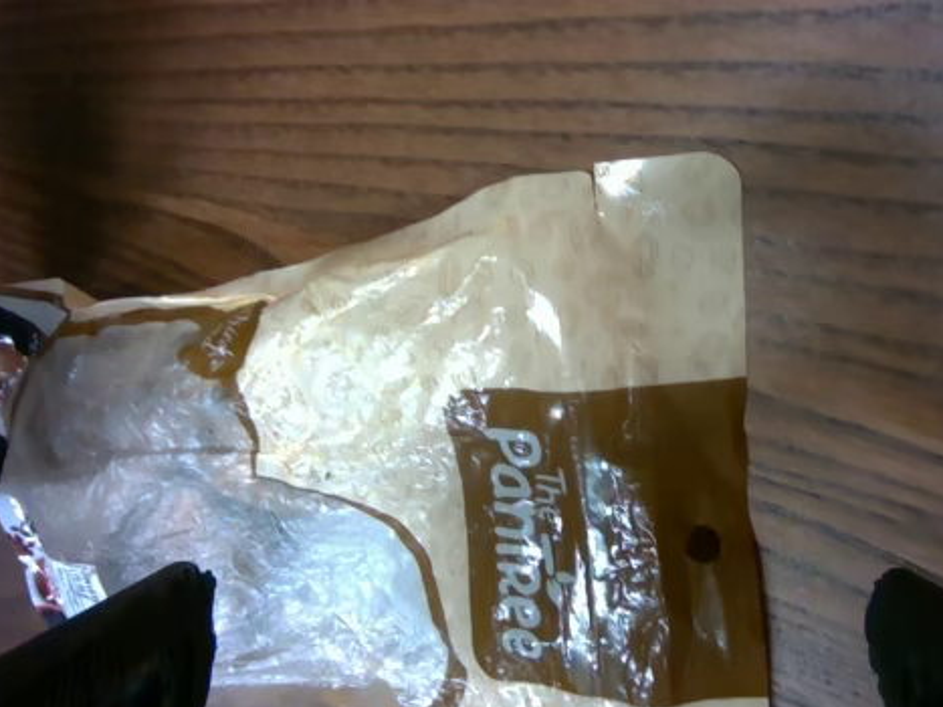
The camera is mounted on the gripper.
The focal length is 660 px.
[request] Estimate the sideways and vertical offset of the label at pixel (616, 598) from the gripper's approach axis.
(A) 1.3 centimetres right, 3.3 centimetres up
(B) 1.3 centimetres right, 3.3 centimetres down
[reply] B
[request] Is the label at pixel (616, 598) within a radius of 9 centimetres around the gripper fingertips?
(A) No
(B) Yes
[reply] B
